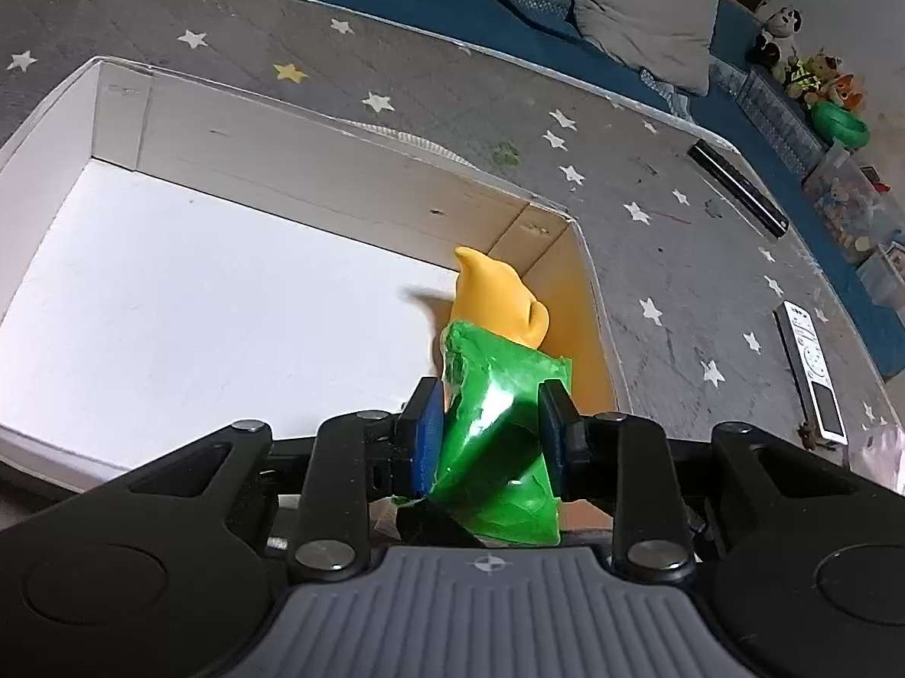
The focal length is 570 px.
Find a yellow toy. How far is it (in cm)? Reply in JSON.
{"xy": [496, 291], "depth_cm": 28.6}
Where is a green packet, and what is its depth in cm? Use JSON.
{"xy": [500, 436], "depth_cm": 14.8}
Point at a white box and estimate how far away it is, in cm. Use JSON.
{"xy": [129, 115], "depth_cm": 24.0}
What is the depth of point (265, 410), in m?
0.23
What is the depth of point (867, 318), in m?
1.53
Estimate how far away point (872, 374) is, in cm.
56.1
